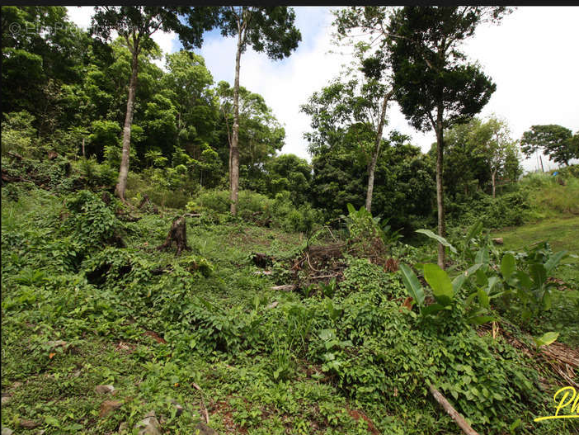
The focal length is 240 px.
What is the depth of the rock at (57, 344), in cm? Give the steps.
Opposite edges: (47, 344), (67, 342)
True span ≈ 16.4 cm
Apparent span = sqrt((67 - 47)^2 + (344 - 342)^2) = 20 px
Distance from the camera = focal length * true span / apparent span = 240 * 16.4 / 20 = 196.8 cm
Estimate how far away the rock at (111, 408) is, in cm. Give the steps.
Opposite edges: (100, 415), (122, 400)
True span ≈ 16.5 cm
Apparent span = sqrt((122 - 100)^2 + (415 - 400)^2) = 27 px
Distance from the camera = focal length * true span / apparent span = 240 * 16.5 / 27 = 146.7 cm
